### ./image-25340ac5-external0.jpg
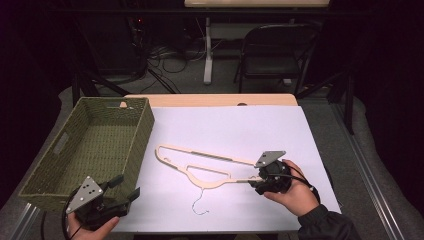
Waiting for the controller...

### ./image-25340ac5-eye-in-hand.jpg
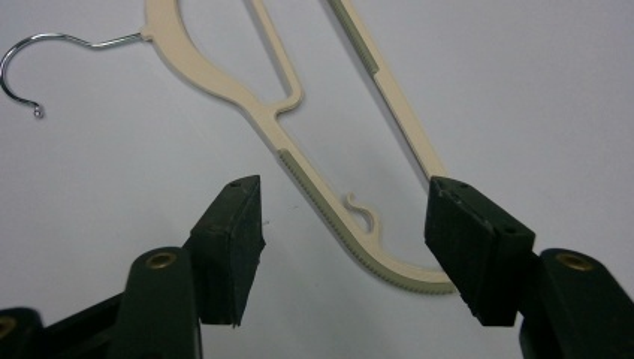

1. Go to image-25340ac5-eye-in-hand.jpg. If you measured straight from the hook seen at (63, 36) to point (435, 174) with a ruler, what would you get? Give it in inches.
9.3 in
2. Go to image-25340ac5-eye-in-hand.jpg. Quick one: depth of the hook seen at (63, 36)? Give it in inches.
7.5 in
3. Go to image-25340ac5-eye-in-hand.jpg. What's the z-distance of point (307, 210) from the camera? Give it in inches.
7.0 in
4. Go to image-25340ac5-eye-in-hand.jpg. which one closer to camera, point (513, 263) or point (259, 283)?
point (513, 263)
